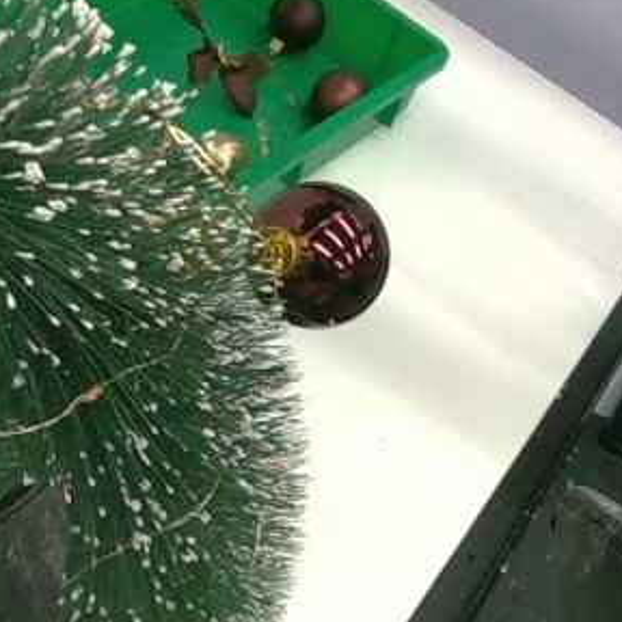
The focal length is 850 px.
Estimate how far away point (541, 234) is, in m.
0.671
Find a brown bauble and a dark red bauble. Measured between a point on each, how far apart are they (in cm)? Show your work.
Brown bauble: pixel (337, 87), depth: about 63.8 cm
Dark red bauble: pixel (294, 16), depth: about 67.6 cm
Offset across the image: about 8.0 cm
Depth offset = 67.6 - 63.8 = 3.8 cm
Straight-line distance = sqrt(offset across the image^2 + depth offset^2) = sqrt(8.0^2 + 3.8^2) = 8.9 cm
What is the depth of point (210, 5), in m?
0.716
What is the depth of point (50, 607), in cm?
14.2
